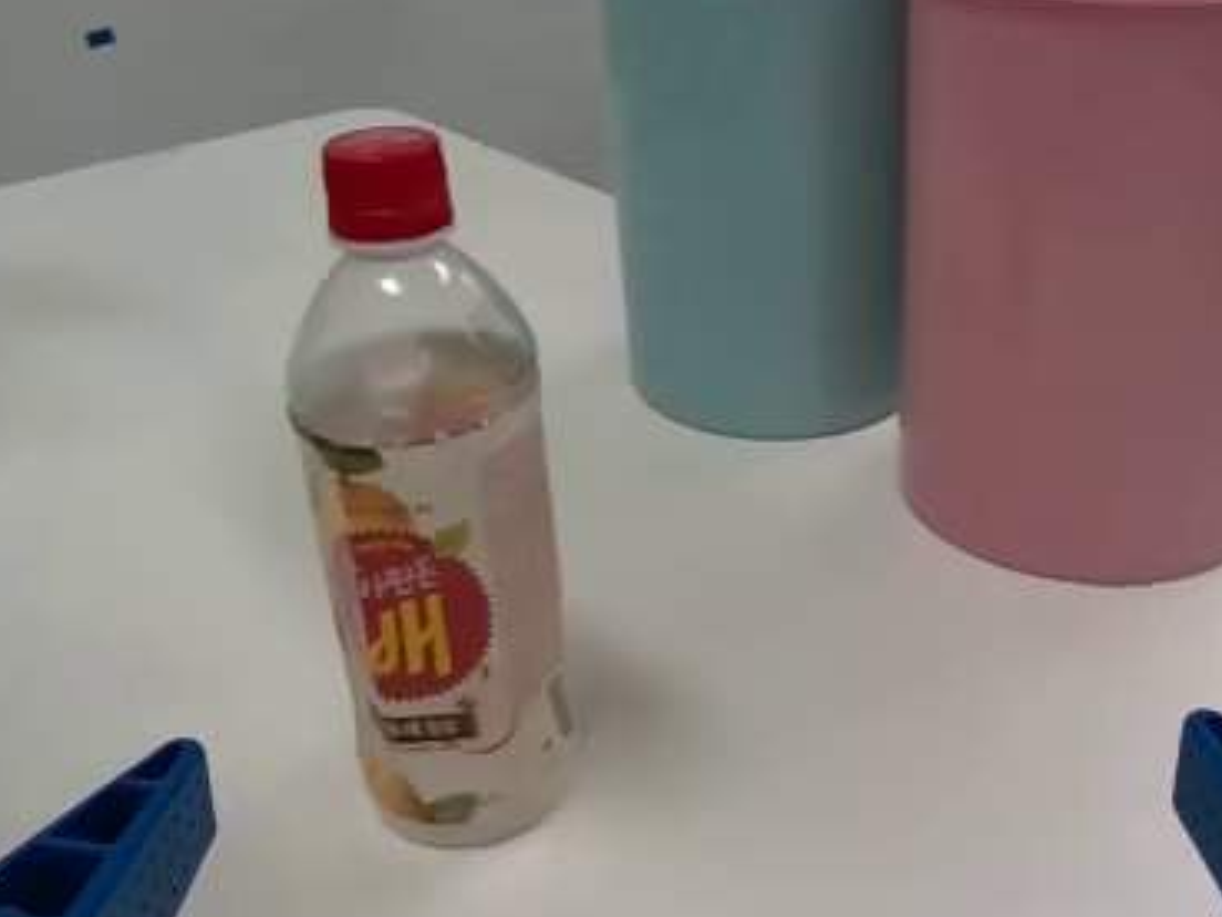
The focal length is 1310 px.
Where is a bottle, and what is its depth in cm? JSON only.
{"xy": [426, 513], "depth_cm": 34.0}
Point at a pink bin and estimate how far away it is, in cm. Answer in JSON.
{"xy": [1134, 237], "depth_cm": 43.1}
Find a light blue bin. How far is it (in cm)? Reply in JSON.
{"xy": [755, 151], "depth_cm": 54.0}
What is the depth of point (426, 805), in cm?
38.3
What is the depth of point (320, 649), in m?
0.479
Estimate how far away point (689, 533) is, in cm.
54.0
